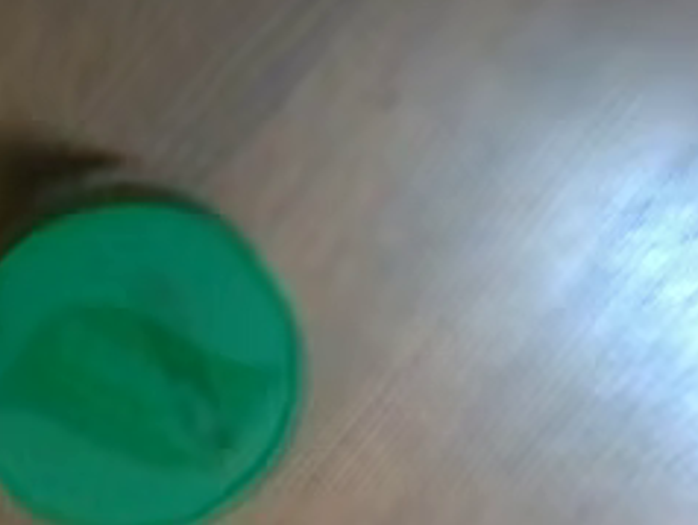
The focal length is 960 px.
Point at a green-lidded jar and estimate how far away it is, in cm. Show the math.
Position in the image: (133, 347)
Endpoints: (6, 490), (251, 245)
Apparent size = sqrt((251 - 6)^2 + (490 - 245)^2) = 346 px
Actual size: about 6.6 cm
Depth = focal length * actual size / apparent size = 960 * 6.6 / 346 = 18.3 cm
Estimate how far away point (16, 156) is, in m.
0.251
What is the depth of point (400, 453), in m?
0.282
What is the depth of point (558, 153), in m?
0.271
